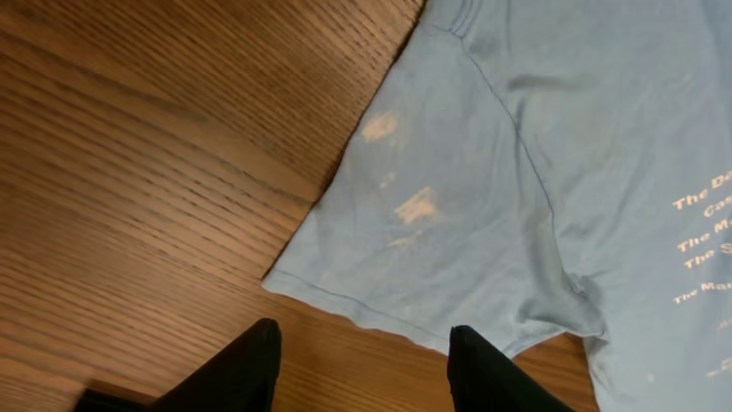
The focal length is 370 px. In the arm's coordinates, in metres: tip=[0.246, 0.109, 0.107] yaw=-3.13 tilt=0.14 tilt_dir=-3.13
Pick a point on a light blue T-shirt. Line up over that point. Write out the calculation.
Light blue T-shirt: pixel (519, 218)
Where the gripper would land: (335, 173)
Error right in the picture ≈ 0.114 m
Error up in the picture ≈ -0.034 m
Picture right, in the arm's axes = (cos(yaw), sin(yaw)) = (cos(-3.13), sin(-3.13)) = (-1.000, -0.012)
Picture up, in the arm's axes = (-sin(yaw), cos(yaw)) = (0.012, -1.000)
Move = error right × picture right + error up × picture up = 0.114 × (-1.000, -0.012) + (-0.034) × (0.012, -1.000) = (-0.114, 0.033) m
New position = tip + move = (0.246, 0.109) + (-0.114, 0.033) = (0.132, 0.142) m
Distance to move = √((-0.114)² + 0.033²) = 0.119 m
Lined up before moving (within 0.02 m)? 0.119 ≥ 0.02, so no
